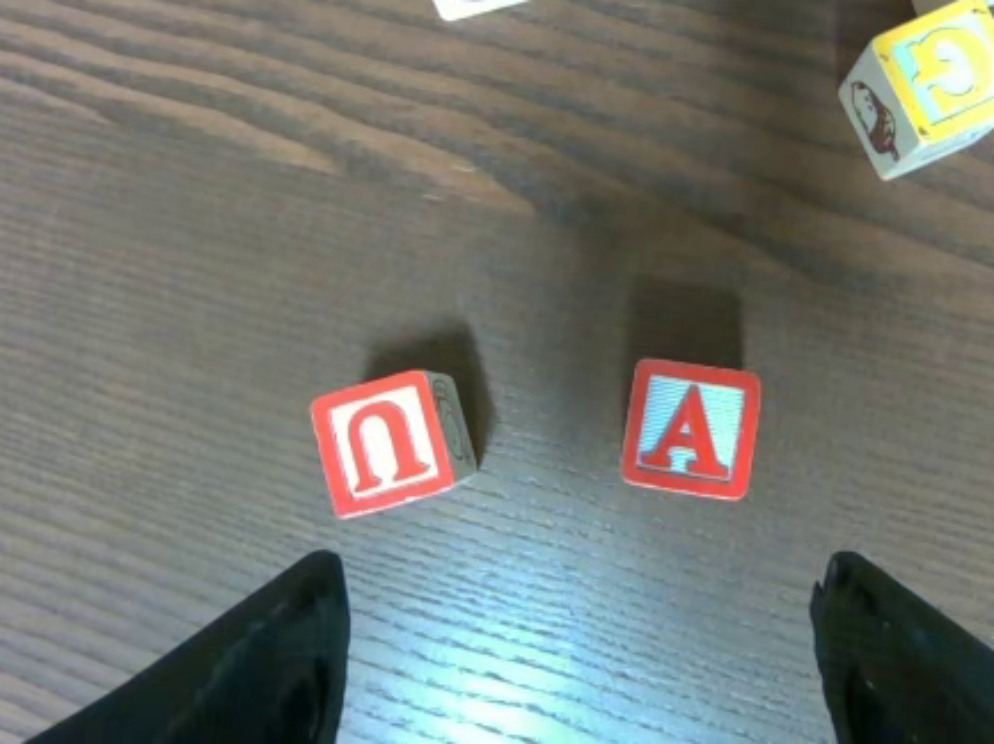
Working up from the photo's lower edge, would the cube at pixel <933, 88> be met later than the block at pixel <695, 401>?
yes
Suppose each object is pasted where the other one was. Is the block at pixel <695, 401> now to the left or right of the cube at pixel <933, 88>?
right
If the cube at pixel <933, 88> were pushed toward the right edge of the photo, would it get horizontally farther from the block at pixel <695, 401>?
yes
